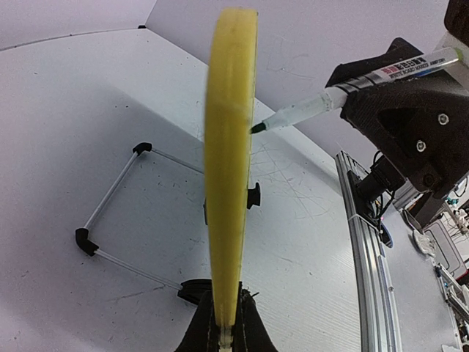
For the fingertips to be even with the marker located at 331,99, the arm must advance 1.5 inches.
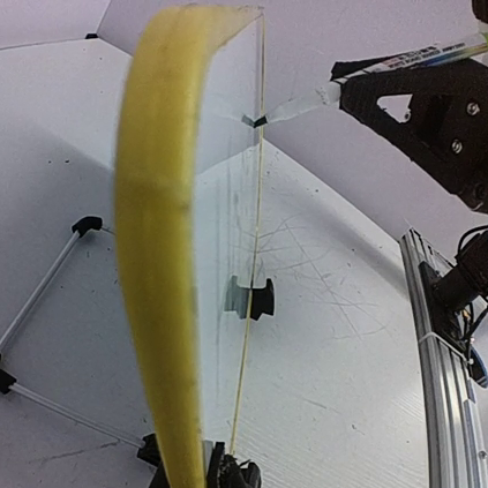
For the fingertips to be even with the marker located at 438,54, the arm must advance 4.3 inches.
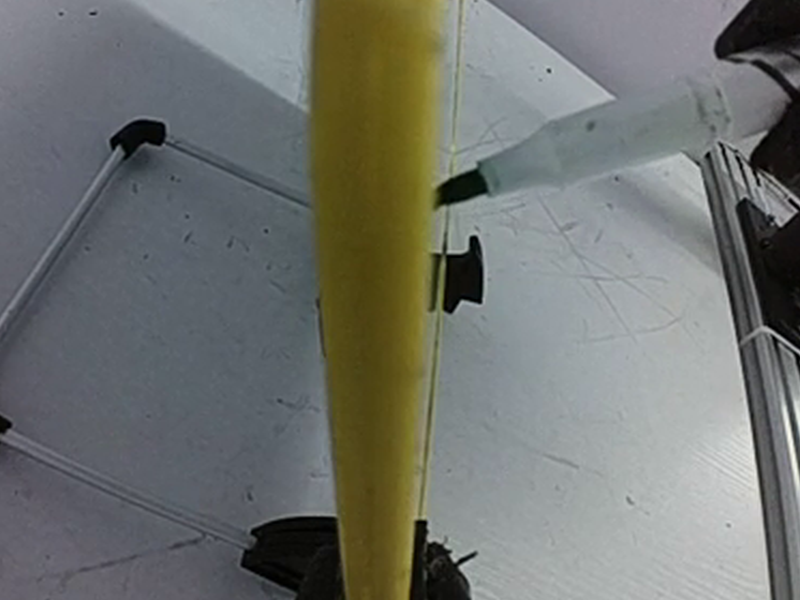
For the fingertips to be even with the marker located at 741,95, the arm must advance 0.6 inches.
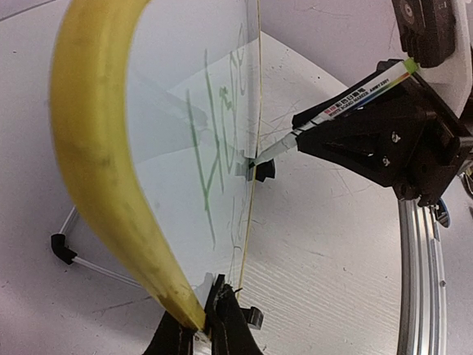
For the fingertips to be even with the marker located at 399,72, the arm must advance 3.4 inches.
